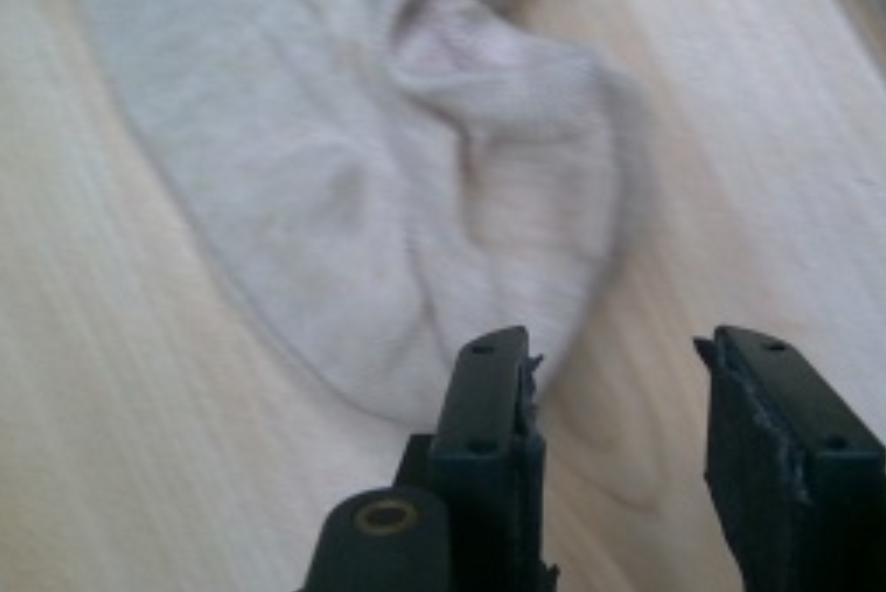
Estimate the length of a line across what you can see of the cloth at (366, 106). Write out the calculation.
Actual size ≈ 7.2 cm
Endpoints: (183, 208), (510, 26)
Apparent size = sqrt((510 - 183)^2 + (208 - 26)^2) = 374 px
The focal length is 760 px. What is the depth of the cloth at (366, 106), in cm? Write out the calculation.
Depth = focal length * actual size / apparent size = 760 * 7.2 / 374 = 14.6 cm
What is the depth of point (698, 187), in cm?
14.3
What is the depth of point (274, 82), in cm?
14.7
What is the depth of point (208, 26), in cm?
14.8
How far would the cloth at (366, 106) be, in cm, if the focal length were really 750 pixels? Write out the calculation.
Depth = focal length * actual size / apparent size = 750 * 7.2 / 374 = 14.4 cm
